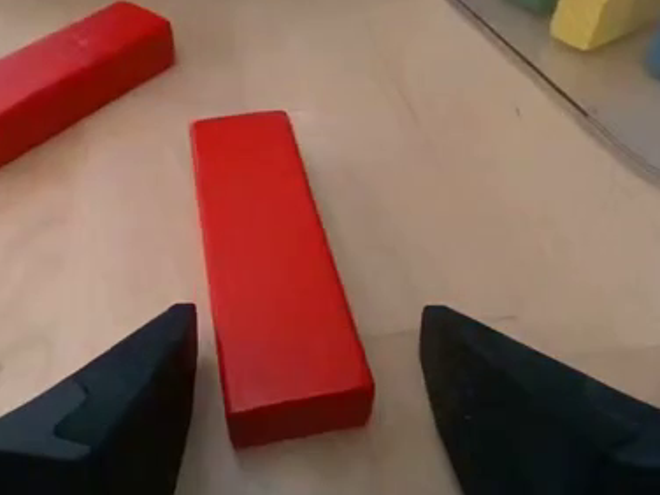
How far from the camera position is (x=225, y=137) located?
0.425ft

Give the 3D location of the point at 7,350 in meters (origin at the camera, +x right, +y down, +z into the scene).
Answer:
(-0.065, 0.021, 0.108)

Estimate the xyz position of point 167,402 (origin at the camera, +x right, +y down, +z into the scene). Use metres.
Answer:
(-0.024, 0.023, 0.082)

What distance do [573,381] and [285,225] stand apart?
0.189 ft

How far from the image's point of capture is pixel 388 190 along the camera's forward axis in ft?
0.467

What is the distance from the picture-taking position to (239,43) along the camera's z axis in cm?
18.6

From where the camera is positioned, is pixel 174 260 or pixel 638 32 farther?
pixel 638 32

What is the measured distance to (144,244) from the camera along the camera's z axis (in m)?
0.128

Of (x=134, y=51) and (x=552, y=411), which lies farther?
(x=134, y=51)

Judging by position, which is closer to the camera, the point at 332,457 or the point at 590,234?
the point at 332,457

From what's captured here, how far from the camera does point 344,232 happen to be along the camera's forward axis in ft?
0.436

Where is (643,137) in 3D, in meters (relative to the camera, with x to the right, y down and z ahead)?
(0.081, -0.029, 0.159)

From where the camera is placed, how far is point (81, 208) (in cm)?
13.4

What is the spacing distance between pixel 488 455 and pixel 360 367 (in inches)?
0.88

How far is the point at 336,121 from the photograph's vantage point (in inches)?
6.29

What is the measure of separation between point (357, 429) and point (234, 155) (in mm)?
63

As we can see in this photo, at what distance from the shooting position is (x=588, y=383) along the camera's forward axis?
7.8cm

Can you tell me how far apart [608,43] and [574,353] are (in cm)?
12.0

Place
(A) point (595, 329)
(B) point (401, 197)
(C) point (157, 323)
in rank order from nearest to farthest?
(C) point (157, 323)
(A) point (595, 329)
(B) point (401, 197)

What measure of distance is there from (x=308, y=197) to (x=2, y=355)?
0.229 feet

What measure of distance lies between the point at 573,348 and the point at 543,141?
0.064 metres

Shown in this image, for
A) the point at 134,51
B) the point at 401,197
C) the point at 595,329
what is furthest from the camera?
the point at 134,51

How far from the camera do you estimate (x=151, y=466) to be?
7.5 centimetres
